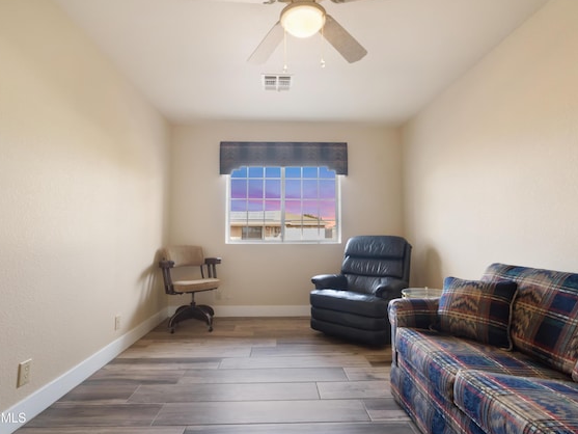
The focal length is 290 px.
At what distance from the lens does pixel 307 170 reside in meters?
4.15

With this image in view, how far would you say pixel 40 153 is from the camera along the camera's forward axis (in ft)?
5.69

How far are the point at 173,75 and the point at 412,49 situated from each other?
6.87 feet

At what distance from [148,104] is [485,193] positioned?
11.4ft

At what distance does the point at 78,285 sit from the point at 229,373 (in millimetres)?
1287

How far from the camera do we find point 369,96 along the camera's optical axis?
10.4ft

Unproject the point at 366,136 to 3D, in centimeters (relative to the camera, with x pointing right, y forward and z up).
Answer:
(109, 413, 113)

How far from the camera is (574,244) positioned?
68.8 inches

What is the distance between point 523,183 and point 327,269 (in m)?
2.38

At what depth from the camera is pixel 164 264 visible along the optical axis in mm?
3235

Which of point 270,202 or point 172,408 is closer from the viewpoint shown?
point 172,408

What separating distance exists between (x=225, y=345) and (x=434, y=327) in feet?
6.19

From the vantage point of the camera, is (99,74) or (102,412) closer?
(102,412)

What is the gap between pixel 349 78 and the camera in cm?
280

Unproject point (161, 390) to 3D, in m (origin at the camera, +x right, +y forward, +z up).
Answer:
(-0.88, 1.99, -1.19)

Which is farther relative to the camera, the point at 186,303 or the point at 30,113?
the point at 186,303

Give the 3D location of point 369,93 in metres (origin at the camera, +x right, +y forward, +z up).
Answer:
(0.86, 3.13, 1.31)

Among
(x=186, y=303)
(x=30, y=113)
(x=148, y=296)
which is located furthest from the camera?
(x=186, y=303)

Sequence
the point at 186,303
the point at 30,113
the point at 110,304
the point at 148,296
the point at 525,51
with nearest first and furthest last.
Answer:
1. the point at 30,113
2. the point at 525,51
3. the point at 110,304
4. the point at 148,296
5. the point at 186,303

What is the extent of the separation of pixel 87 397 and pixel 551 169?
3.33 meters

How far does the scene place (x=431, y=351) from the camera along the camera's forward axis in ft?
5.05

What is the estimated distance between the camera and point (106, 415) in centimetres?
171

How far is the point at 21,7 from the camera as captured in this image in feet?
5.26
